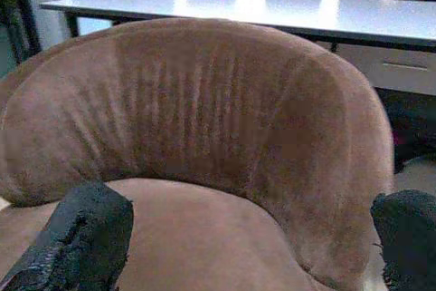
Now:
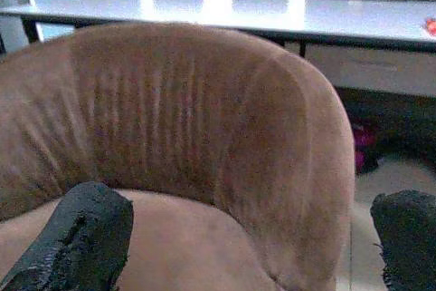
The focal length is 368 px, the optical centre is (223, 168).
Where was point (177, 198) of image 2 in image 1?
[211, 189]
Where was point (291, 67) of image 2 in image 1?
[330, 66]
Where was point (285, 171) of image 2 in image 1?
[323, 166]
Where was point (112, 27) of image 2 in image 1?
[155, 22]
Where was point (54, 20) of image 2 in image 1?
[95, 14]
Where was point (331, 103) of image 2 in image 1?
[370, 102]
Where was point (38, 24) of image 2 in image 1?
[79, 18]
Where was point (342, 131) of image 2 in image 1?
[381, 130]
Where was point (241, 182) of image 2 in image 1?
[275, 176]
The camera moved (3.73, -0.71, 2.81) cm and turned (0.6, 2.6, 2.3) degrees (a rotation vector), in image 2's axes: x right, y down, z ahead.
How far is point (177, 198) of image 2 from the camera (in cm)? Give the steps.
Same point in image 1: (211, 189)
Lens distortion: small
Without the rotation = (211, 189) rotated by (-0.6, -2.6, -2.3) degrees = (195, 194)
Shift in x = 195 - 177 = 18 px
Pixels from centre = 195 - 223 = -28 px
Depth = (focal length * move right - pixels from centre * move ahead) / shift = (368 * 3.73 - (-28) * 2.81) / 18 = (1372.64 - (-78.68)) / 18 = 1451.32 / 18 = 80.6 cm
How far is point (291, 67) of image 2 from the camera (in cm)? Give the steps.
Same point in image 1: (330, 66)
Lens distortion: small
Without the rotation = (330, 66) rotated by (-0.6, -2.6, -2.3) degrees = (308, 67)
Shift in x = 308 - 291 = 17 px
Pixels from centre = 308 - 223 = 85 px
Depth = (focal length * move right - pixels from centre * move ahead) / shift = (368 * 3.73 - 85 * 2.81) / 17 = (1372.64 - 238.85) / 17 = 1133.79 / 17 = 66.7 cm
